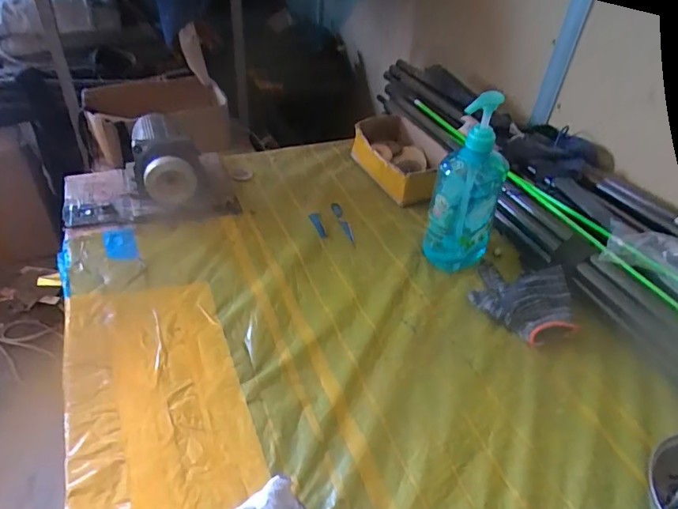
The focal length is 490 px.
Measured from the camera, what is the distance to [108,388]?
55.5cm

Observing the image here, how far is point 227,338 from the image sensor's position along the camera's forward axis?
0.609 metres

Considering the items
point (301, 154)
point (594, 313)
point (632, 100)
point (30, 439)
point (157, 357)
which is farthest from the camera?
point (30, 439)

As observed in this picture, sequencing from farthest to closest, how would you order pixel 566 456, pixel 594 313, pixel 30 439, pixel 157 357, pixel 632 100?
pixel 30 439
pixel 632 100
pixel 594 313
pixel 157 357
pixel 566 456

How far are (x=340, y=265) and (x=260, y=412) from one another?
263 mm

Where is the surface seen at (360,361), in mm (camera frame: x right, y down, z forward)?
(26, 130, 602)

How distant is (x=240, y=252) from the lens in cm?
73.9

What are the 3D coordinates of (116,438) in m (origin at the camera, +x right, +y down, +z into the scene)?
(-0.230, 0.190, 0.511)

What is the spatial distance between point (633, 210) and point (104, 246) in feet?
2.776

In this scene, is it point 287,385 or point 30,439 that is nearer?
point 287,385

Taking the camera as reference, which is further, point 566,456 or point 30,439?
point 30,439

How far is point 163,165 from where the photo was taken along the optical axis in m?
0.740

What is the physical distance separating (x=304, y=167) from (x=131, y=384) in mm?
507

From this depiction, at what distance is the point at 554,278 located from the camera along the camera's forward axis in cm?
67.8

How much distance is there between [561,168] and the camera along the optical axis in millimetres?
832

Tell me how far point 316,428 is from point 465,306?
27.1 centimetres

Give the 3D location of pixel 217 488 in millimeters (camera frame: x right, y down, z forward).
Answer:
(-117, 226, 479)

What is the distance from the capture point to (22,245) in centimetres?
159.5

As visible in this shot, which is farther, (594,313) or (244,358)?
(594,313)

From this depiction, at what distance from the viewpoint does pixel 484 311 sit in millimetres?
664

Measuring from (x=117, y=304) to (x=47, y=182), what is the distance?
106.9cm

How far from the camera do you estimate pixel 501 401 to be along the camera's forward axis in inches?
22.55

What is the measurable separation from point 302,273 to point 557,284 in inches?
13.86
